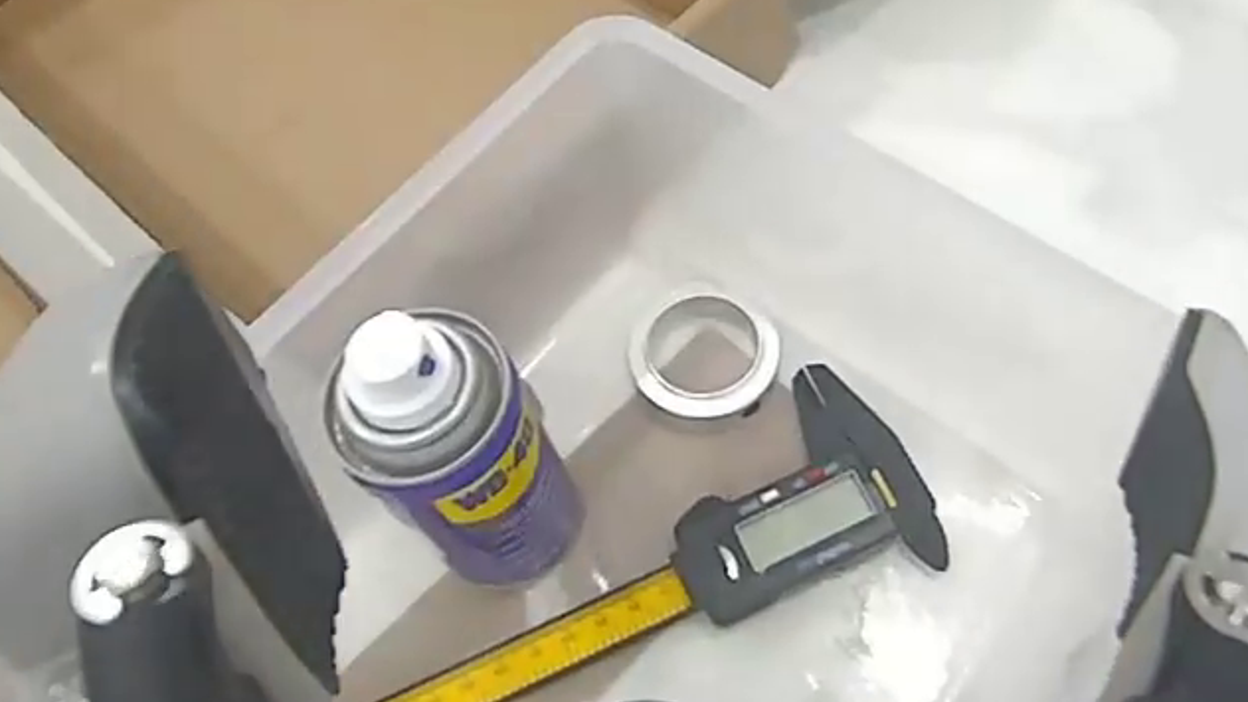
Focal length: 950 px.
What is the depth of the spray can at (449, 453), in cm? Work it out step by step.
True size ~ 4.2 cm
Edges: (395, 513), (521, 376)
Size in the image = sqrt((521 - 395)**2 + (513 - 376)**2) = 186 px
Distance = focal length * true size / size in the image = 950 * 4.2 / 186 = 21.5 cm
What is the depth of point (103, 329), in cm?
9.4
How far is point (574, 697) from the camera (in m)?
0.268
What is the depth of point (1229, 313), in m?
0.322
